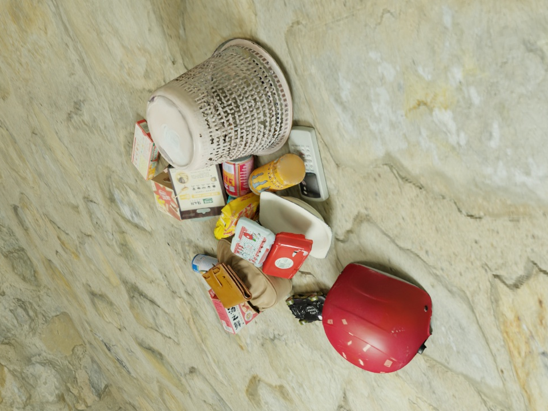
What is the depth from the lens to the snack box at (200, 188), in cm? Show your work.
Opposite edges: (173, 191), (225, 191)
True span parallel to the image plane ≈ 11.1 cm
Apparent span = 225 - 173 = 52 px
Focal length ≈ 520 px
Depth = focal length * true span / apparent span = 520 * 11.1 / 52 = 111.0 cm
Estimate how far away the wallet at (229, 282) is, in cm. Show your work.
Opposite edges: (216, 264), (243, 302)
True span parallel to the image plane ≈ 11.0 cm
Apparent span = sqrt((243 - 216)^2 + (302 - 264)^2) = 47 px
Depth = focal length * true span / apparent span = 520 * 11.0 / 47 = 121.7 cm
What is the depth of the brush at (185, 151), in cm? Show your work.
Opposite edges: (155, 143), (209, 143)
True span parallel to the image plane ≈ 12.0 cm
Apparent span = 209 - 155 = 54 px
Depth = focal length * true span / apparent span = 520 * 12.0 / 54 = 115.6 cm
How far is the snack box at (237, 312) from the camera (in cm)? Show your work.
Opposite edges: (209, 289), (245, 325)
True span parallel to the image plane ≈ 13.0 cm
Apparent span = sqrt((245 - 209)^2 + (325 - 289)^2) = 51 px
Depth = focal length * true span / apparent span = 520 * 13.0 / 51 = 132.5 cm
